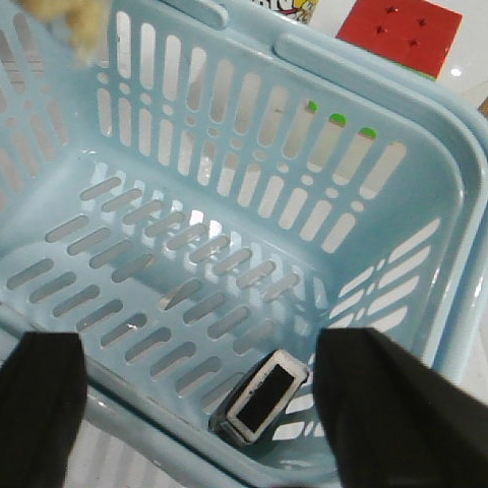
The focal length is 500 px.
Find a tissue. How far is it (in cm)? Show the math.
Pixel: (264, 398)
Endpoints: (239, 382), (278, 414)
Size in pixels = √((278 − 239)² + (414 − 382)²) = 50 px
Actual size ≈ 2.9 cm
Depth = focal length × actual size ÷ size in pixels = 500 × 2.9 ÷ 50 = 29.0 cm
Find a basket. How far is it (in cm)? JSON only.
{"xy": [171, 123], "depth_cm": 38.0}
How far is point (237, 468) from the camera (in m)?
0.178
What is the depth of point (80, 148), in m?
0.442
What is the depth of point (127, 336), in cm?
38.0
